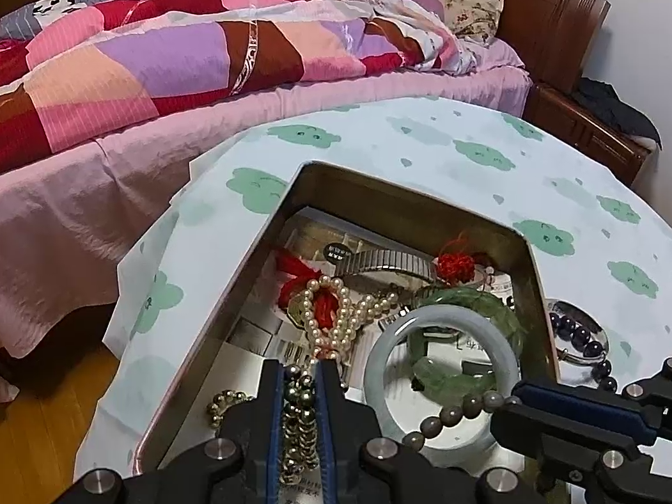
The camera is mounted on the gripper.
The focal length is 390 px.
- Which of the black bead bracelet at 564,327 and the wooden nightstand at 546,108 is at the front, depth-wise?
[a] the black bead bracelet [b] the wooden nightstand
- a
